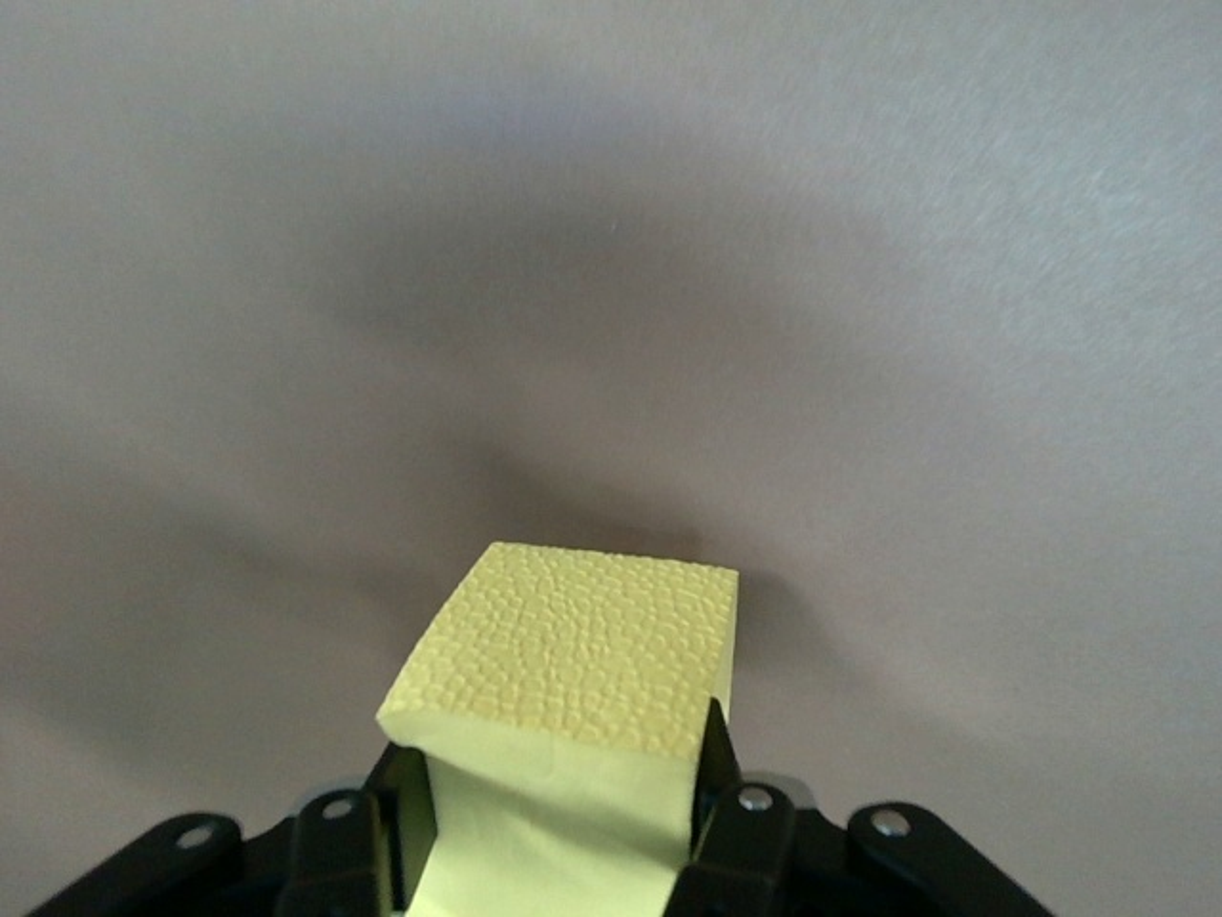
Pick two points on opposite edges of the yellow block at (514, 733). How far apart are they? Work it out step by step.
Actual size ≈ 5.5 cm
Edge pixels: (381, 724), (699, 747)
Size in pixels = √((699 − 381)² + (747 − 724)²) = 319 px
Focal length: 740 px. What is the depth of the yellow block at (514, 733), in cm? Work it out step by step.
Depth = focal length × actual size ÷ size in pixels = 740 × 5.5 ÷ 319 = 12.8 cm
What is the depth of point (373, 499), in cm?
20.4
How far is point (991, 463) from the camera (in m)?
0.164
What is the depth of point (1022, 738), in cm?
18.3
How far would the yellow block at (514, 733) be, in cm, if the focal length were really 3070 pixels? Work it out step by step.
Depth = focal length × actual size ÷ size in pixels = 3070 × 5.5 ÷ 319 = 52.9 cm
